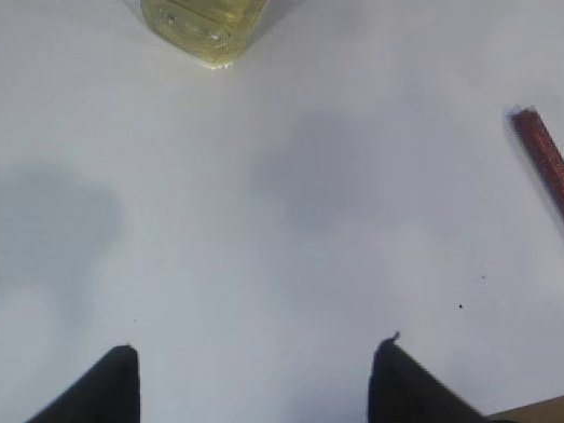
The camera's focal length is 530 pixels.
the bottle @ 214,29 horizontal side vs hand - Left.
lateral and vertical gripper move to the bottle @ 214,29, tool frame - 2cm left and 8cm up.
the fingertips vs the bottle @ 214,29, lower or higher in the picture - Lower.
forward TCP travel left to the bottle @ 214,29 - 18cm.
